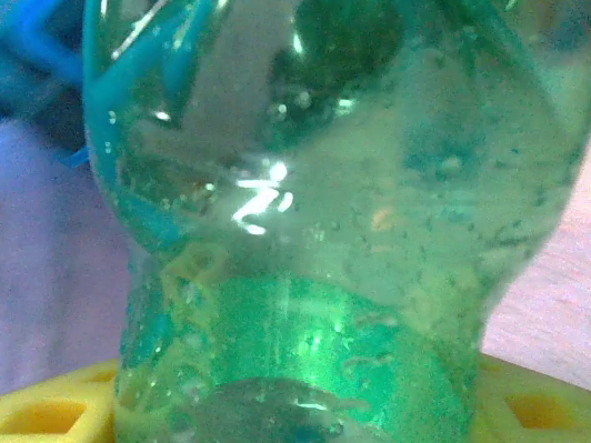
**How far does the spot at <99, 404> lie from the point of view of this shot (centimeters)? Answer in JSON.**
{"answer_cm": 6.8}

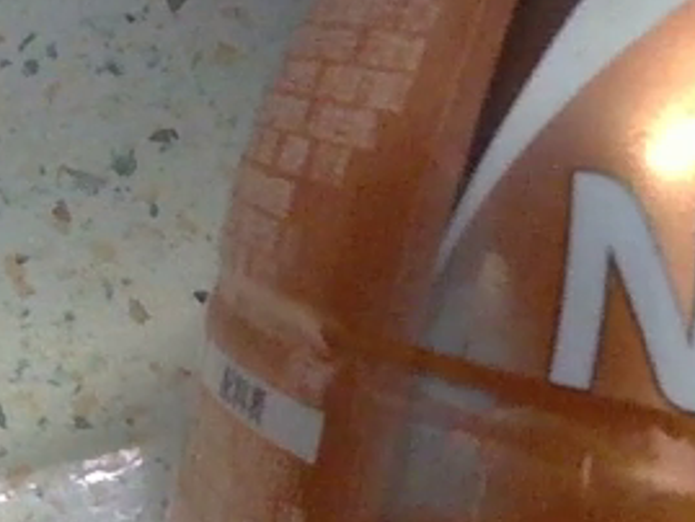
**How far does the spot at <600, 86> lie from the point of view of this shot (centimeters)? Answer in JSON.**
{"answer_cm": 5.9}

